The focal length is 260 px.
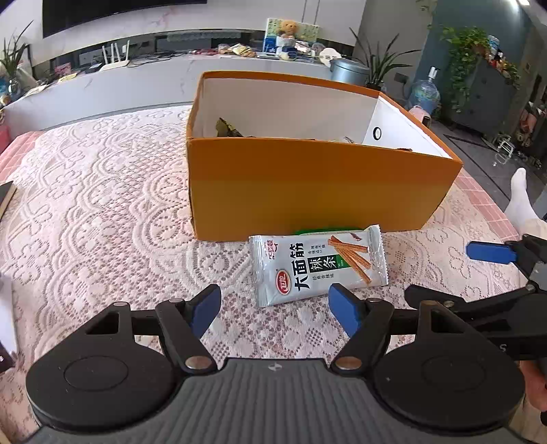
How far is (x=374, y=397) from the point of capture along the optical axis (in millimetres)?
47

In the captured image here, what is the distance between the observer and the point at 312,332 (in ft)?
0.674

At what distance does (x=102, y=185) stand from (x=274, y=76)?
0.931 ft

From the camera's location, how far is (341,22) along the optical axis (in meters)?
1.443

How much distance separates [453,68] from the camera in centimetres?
174.5

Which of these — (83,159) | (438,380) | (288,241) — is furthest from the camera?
(83,159)

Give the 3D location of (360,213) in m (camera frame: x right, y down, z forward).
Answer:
(0.090, -0.016, 0.257)

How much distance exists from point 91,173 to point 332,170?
13.09 inches

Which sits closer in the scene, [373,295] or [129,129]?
[373,295]

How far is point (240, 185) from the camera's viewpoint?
203mm

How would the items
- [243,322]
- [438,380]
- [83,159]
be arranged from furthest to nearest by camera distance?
[83,159]
[243,322]
[438,380]

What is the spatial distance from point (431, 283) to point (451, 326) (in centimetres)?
22.2

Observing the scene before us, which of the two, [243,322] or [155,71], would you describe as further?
[155,71]

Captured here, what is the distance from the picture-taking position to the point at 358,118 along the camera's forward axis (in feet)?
1.292

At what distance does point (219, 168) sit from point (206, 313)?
0.112 m

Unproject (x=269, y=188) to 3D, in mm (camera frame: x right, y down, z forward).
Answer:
(-4, -34, 210)

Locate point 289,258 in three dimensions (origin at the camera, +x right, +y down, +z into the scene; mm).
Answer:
(13, 26, 226)

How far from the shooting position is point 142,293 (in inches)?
7.99

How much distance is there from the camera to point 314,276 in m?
0.227

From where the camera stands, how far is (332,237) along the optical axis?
9.39 inches

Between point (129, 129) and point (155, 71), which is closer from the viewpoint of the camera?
point (129, 129)

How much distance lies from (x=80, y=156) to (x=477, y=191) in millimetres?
799

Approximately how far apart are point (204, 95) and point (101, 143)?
208mm
